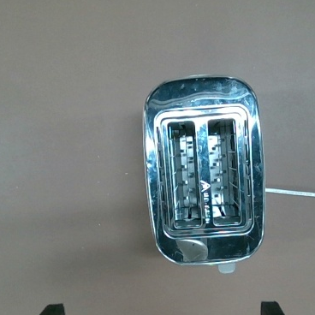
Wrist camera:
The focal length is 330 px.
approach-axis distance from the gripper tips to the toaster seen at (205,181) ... 27.8 centimetres
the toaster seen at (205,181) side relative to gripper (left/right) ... right
